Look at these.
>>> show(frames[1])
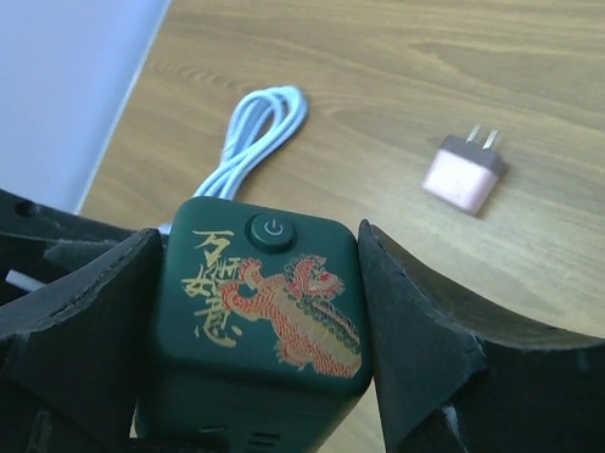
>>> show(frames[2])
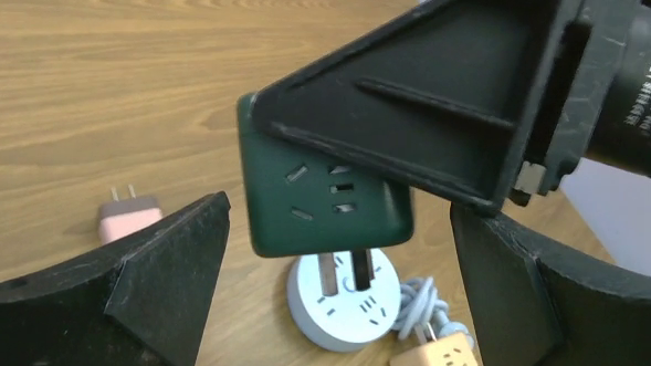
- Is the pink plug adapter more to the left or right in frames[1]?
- Right.
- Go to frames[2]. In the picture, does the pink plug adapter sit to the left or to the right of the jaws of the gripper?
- Left.
